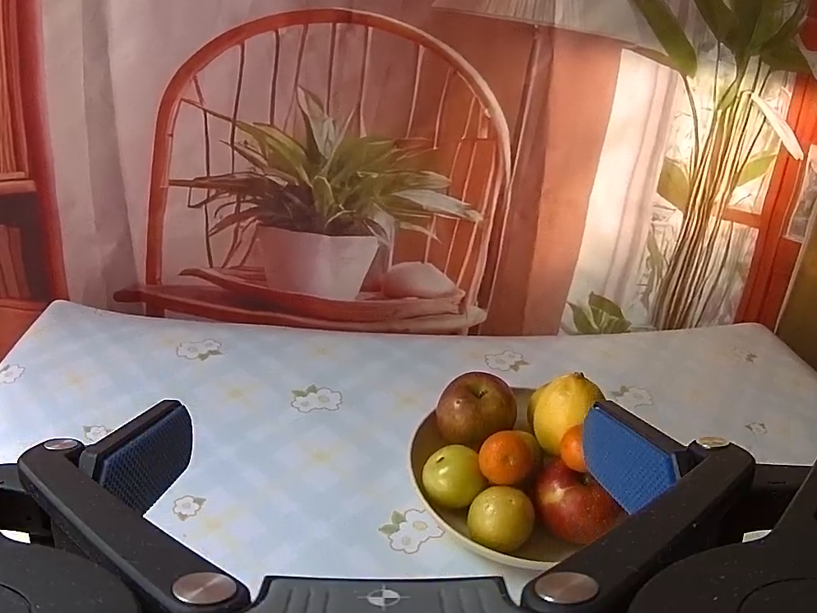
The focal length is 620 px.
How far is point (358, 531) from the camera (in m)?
0.401
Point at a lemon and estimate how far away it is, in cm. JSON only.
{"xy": [563, 401], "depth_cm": 41.2}
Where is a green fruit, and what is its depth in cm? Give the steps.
Pixel: (449, 479)
Edges: (423, 488), (478, 468)
Span in pixels = √((478 - 423)² + (488 - 468)²) = 59 px
Physical span ≈ 4.0 cm
Distance = focal length × physical span / span in pixels = 620 × 4.0 / 59 = 42.0 cm
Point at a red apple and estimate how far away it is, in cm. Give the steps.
Pixel: (477, 404)
Edges: (438, 429), (510, 388)
Span in pixels = √((510 - 438)² + (429 - 388)²) = 83 px
Physical span ≈ 6.4 cm
Distance = focal length × physical span / span in pixels = 620 × 6.4 / 83 = 47.8 cm
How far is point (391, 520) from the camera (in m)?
0.412
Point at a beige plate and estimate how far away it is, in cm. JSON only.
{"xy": [541, 553], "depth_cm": 38.5}
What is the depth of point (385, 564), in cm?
37.7
